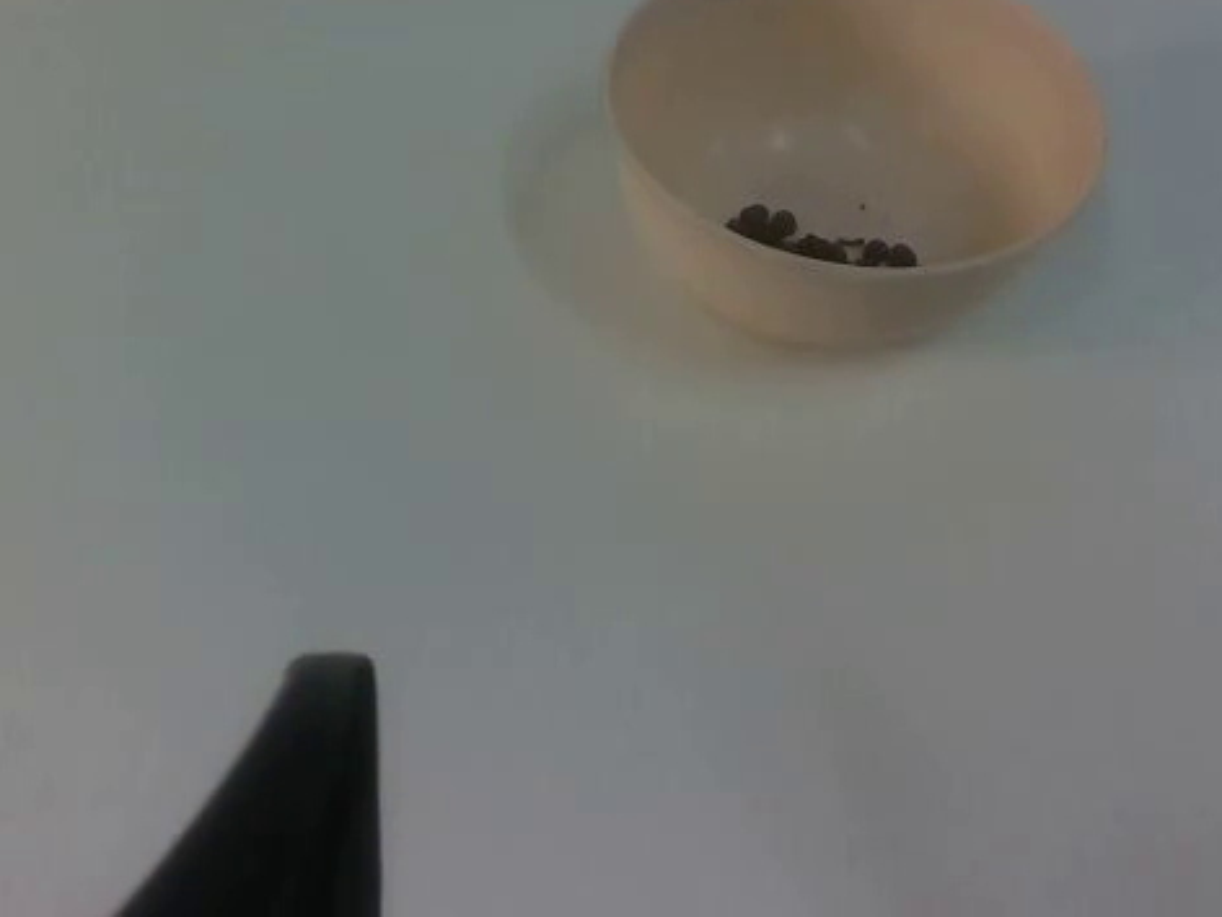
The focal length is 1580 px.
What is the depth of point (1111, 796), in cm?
40.6
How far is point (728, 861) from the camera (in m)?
0.395
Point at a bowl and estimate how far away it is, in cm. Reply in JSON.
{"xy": [850, 141], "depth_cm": 54.2}
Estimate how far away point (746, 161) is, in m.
0.541
